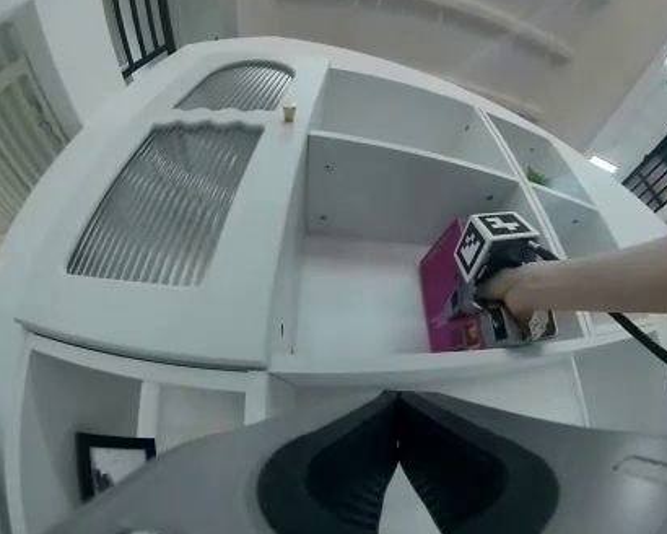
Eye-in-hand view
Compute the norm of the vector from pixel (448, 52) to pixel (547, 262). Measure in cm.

Looks like 407.1 centimeters.

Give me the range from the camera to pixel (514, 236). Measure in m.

It's 0.220 meters away.

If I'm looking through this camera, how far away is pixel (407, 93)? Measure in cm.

Somewhere near 52.4 centimeters.

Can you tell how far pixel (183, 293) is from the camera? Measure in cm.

20.1 centimeters, roughly.

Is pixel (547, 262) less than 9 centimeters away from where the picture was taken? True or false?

False.

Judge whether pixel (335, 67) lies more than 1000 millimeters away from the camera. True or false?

False.

